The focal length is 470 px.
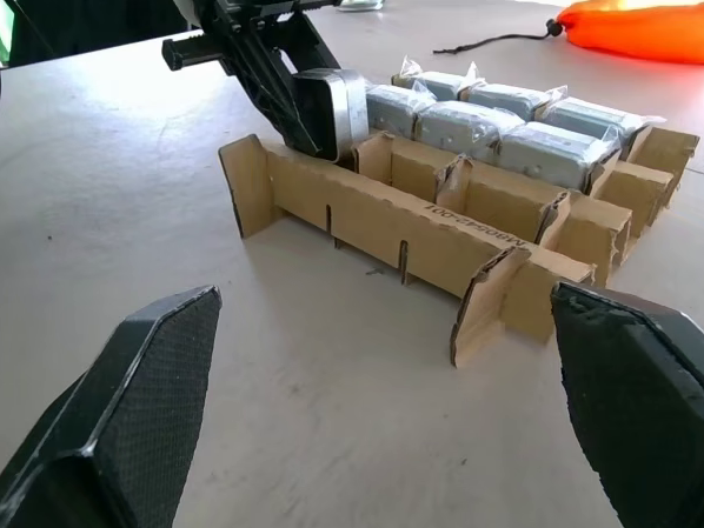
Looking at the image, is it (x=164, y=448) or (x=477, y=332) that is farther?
(x=477, y=332)

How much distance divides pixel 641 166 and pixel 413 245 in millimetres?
123

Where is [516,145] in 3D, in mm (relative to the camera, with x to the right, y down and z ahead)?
(79, -57, 224)

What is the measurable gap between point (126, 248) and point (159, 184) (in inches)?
2.74

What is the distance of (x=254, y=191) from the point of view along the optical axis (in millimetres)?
242

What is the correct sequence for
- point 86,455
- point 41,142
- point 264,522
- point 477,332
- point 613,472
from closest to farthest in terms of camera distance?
point 86,455
point 613,472
point 264,522
point 477,332
point 41,142

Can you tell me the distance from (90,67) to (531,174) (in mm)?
516

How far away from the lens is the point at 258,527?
12.5 centimetres

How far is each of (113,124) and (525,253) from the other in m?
0.353

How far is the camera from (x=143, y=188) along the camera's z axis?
0.288m

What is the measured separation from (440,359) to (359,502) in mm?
61

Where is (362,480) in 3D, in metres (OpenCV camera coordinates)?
(0.003, 0.064, 0.136)

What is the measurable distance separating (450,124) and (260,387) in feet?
0.540

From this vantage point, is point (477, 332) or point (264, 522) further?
point (477, 332)

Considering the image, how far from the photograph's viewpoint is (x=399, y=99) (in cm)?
26.2

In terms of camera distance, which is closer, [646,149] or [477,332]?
[477,332]

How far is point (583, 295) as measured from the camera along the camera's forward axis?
0.089 meters

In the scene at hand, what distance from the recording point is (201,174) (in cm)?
30.0

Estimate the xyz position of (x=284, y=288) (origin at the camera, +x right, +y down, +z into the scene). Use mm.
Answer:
(-31, 11, 208)

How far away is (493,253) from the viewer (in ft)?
0.571

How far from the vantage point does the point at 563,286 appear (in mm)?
97

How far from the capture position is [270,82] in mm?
225

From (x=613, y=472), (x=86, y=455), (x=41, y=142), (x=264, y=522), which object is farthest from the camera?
(x=41, y=142)
